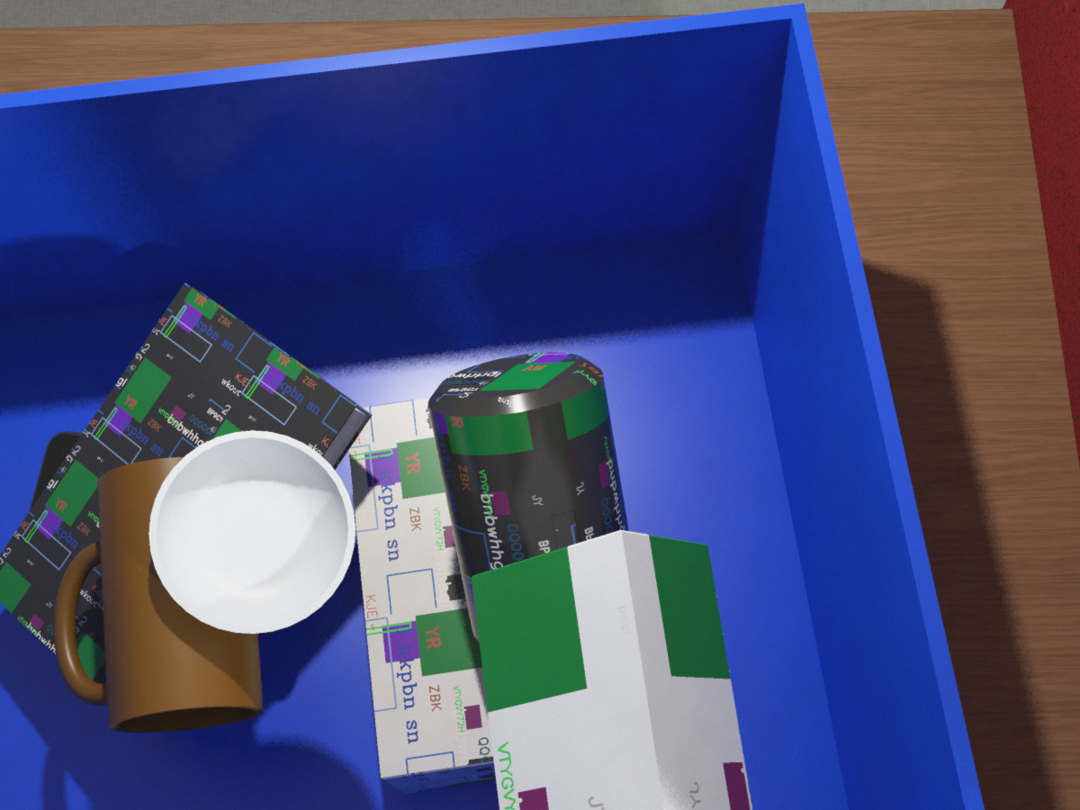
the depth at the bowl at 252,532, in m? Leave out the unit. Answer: 0.710
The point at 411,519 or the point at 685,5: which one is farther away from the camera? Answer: point at 685,5
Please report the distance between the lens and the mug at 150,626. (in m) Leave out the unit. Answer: 0.694
